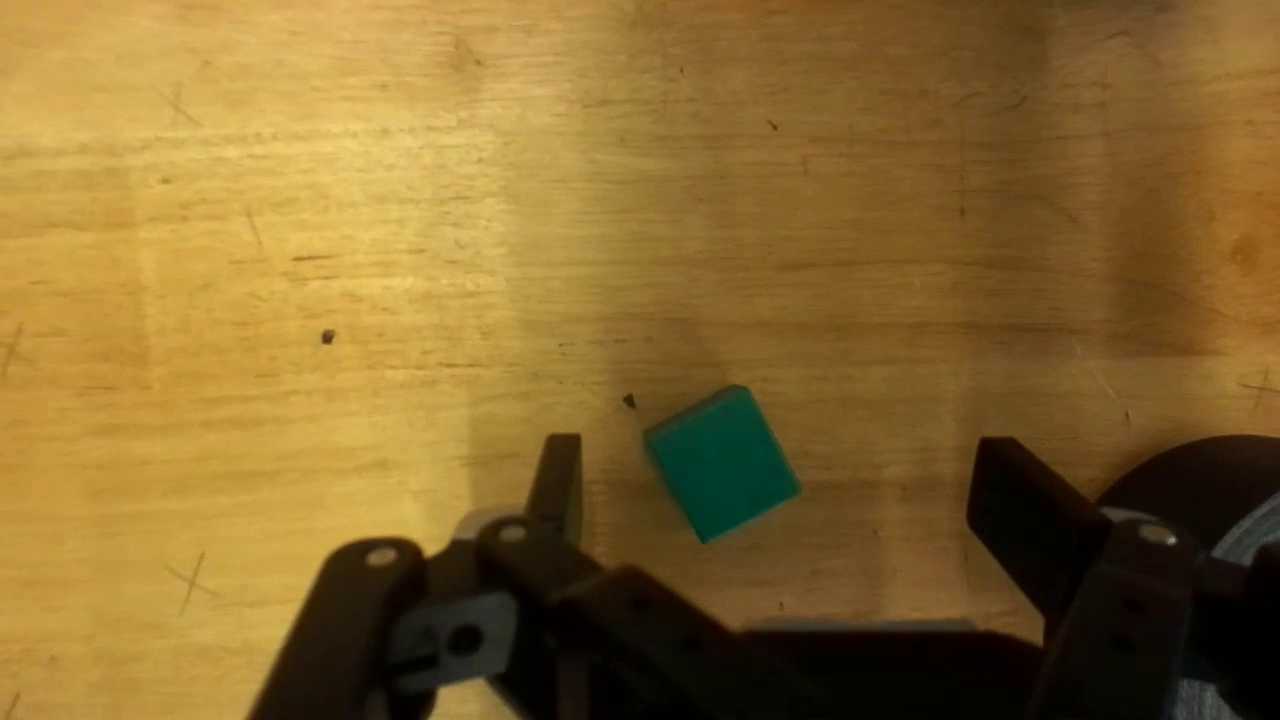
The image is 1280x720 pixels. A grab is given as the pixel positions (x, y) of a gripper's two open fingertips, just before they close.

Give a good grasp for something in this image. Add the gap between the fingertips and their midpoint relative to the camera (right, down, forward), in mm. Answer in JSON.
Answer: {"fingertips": [[633, 500], [795, 413]], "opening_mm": 55, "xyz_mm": [21, 28, 220]}

